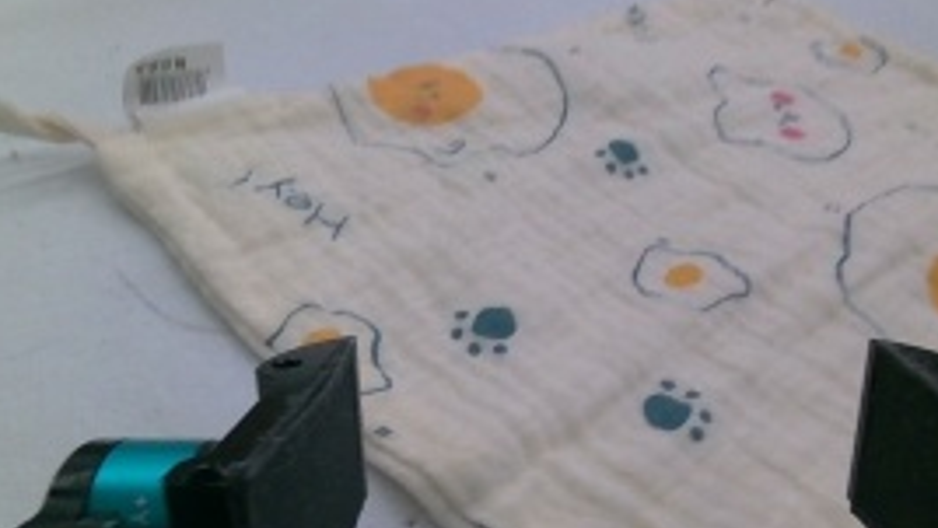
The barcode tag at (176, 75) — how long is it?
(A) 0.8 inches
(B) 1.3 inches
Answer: B
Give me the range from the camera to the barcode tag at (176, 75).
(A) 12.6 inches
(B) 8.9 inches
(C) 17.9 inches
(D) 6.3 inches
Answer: B
